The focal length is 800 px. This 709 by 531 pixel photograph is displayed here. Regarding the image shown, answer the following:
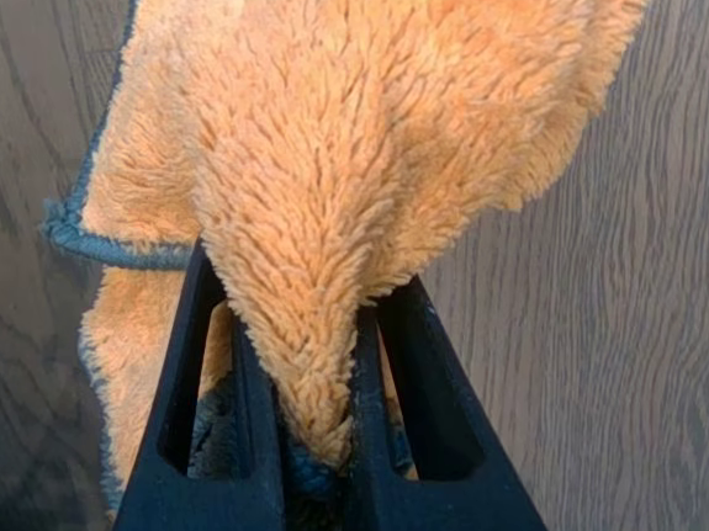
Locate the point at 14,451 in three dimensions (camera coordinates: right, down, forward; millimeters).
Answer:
(-228, 125, 503)

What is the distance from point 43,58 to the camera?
398 millimetres

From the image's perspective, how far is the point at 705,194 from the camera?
0.47 meters

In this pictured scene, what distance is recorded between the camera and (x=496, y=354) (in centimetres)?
49.5

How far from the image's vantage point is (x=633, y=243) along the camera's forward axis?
1.550 feet

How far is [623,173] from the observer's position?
0.45m

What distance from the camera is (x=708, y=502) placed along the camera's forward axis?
571 mm

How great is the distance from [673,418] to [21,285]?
1.354 ft

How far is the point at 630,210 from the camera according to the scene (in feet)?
1.52

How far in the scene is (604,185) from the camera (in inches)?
17.92

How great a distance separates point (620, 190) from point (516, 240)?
61 millimetres

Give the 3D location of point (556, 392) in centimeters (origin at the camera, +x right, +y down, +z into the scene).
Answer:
(12.0, 7.9, 51.3)

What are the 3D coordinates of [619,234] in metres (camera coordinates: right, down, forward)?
(0.144, -0.017, 0.469)

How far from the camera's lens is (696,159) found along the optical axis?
0.46 meters

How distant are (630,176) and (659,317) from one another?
0.09 meters
